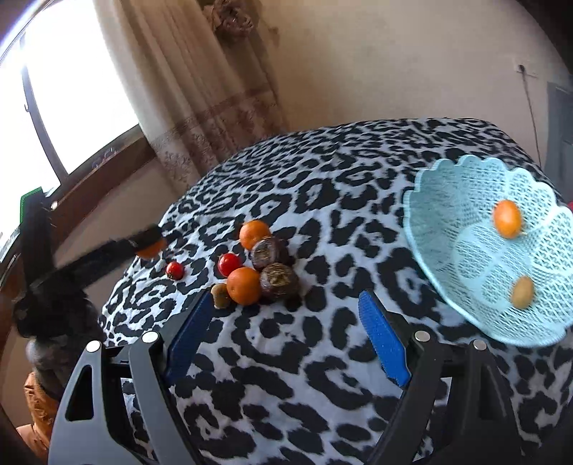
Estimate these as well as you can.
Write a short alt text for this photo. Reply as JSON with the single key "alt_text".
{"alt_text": "Robot grippers over a spotted tablecloth with small round fruit-like items and a pale blue basket"}
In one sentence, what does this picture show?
A robot gripper reaches over a table with a black-and-white spotted cover, where small round fruit-like items are scattered near a pale blue basket, with another dark gripper at the left and a window behind.
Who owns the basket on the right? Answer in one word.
Unknown
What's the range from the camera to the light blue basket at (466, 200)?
18.6 centimetres
